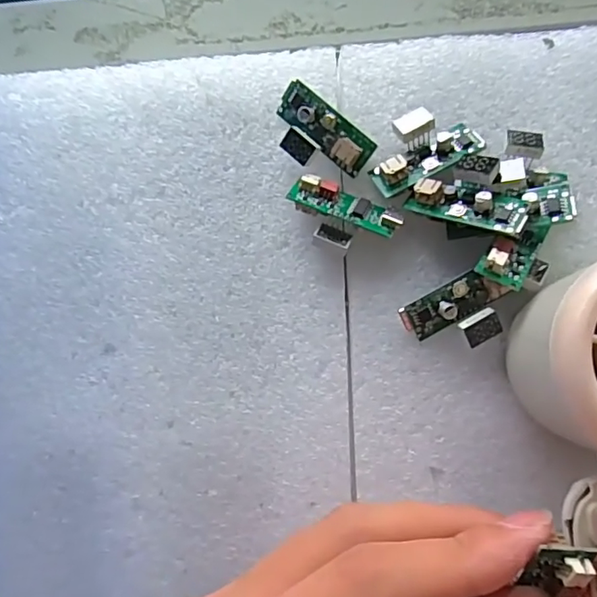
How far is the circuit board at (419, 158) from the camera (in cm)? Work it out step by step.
Opposite edges: (375, 187), (478, 133)
True size ≈ 4.0 cm
Size in the image = sqrt((478 - 375)^2 + (187 - 133)^2) = 116 px
Focal length ≈ 520 px
Depth = focal length * true size / size in the image = 520 * 4.0 / 116 = 17.9 cm
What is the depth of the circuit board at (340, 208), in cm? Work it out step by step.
Opposite edges: (290, 188), (390, 237)
True size ≈ 3.8 cm
Size in the image = sqrt((390 - 290)^2 + (237 - 188)^2) = 111 px
Depth = focal length * true size / size in the image = 520 * 3.8 / 111 = 17.8 cm
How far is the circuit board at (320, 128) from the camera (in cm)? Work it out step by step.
Opposite edges: (283, 93), (366, 162)
True size ≈ 3.8 cm
Size in the image = sqrt((366 - 283)^2 + (162 - 93)^2) = 108 px
Depth = focal length * true size / size in the image = 520 * 3.8 / 108 = 18.3 cm
